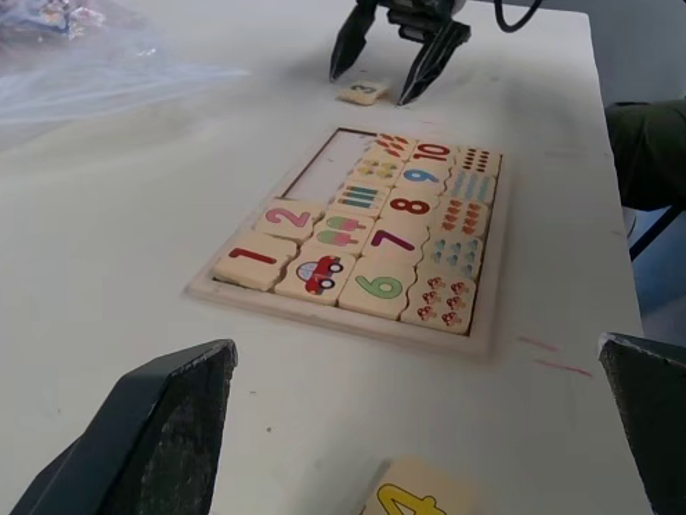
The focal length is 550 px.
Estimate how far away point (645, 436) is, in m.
0.09
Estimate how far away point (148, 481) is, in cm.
6.4
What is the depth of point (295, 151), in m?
0.35
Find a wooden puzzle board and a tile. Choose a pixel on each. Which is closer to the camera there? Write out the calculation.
Wooden puzzle board: pixel (393, 215), depth ≈ 28.9 cm
Tile: pixel (317, 277), depth ≈ 24.4 cm
Depths: 24.4 < 28.9
Answer: tile
